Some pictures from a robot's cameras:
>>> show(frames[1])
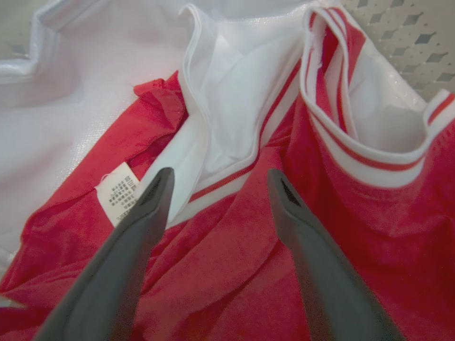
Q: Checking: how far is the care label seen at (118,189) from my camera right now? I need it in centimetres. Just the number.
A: 13.3
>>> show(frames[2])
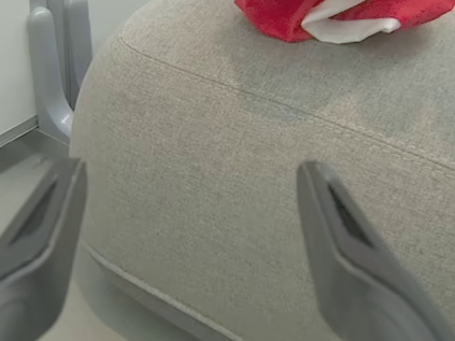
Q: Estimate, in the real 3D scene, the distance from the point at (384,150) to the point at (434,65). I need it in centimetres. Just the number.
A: 8.4
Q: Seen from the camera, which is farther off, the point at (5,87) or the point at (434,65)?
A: point at (5,87)
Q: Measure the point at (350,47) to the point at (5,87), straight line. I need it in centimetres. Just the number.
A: 47.1
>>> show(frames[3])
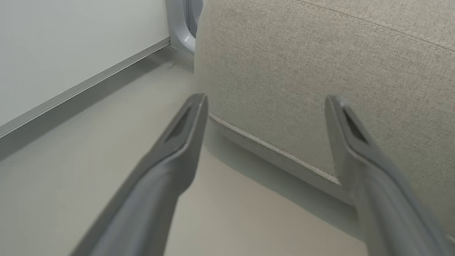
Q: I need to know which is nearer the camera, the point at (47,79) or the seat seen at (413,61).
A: seat seen at (413,61)
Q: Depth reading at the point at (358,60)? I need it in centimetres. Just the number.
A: 28.8
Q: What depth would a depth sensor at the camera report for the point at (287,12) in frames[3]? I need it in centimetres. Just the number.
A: 31.4
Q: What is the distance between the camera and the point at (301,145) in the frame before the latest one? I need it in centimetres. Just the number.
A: 35.7
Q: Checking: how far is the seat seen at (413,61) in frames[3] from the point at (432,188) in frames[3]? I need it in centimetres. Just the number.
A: 14.8
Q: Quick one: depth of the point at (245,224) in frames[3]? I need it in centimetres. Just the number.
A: 47.5
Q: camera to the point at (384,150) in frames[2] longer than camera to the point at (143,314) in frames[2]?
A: no
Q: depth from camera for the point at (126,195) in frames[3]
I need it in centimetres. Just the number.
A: 7.1
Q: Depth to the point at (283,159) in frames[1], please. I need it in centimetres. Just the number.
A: 12.4
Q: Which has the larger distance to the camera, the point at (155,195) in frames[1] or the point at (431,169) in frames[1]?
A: point at (431,169) in frames[1]
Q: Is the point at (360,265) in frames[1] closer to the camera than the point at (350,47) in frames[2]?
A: yes
